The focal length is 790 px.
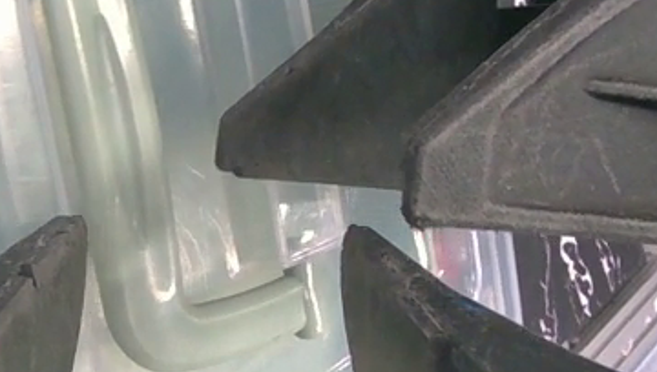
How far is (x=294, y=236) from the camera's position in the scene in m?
0.201

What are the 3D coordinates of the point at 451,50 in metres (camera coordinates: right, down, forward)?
(0.030, -0.034, 0.200)

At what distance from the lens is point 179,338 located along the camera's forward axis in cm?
17.5

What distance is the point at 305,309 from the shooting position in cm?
20.3

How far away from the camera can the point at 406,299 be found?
0.345 ft

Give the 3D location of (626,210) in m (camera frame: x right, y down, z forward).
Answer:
(0.048, 0.004, 0.137)

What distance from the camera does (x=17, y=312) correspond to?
0.323ft

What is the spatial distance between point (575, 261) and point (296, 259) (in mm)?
583

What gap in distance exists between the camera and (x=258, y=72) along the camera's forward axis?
0.191m

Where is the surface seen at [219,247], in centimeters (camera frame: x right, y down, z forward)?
(-2.6, 1.4, 18.5)

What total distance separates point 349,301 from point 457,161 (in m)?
0.037

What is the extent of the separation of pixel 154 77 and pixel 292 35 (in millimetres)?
44

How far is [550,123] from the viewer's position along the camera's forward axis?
127 millimetres

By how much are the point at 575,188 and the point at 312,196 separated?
0.279ft

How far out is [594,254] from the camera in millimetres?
759

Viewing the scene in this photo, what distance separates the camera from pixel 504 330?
0.097 metres

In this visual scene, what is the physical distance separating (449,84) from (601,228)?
7.8cm

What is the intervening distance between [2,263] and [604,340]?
73.4cm
